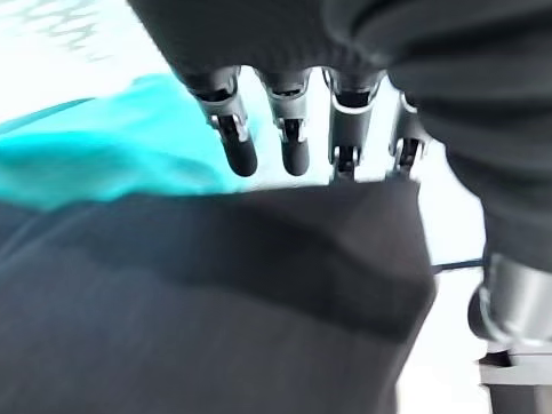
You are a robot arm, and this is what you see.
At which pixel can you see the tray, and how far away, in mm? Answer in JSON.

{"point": null, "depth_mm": null}

What distance separates the black cloth at pixel column 168, row 340 from the camera in mm? No need to be exact. Answer in JSON.

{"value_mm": 122}

is the surface at column 191, row 279 more distant from the lens than the surface at column 264, row 367
Answer in JSON.

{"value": true}

Any idea how far the surface at column 303, row 30 is from the surface at column 176, row 404 in mm? No need to be exact. Answer in JSON.

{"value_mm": 116}

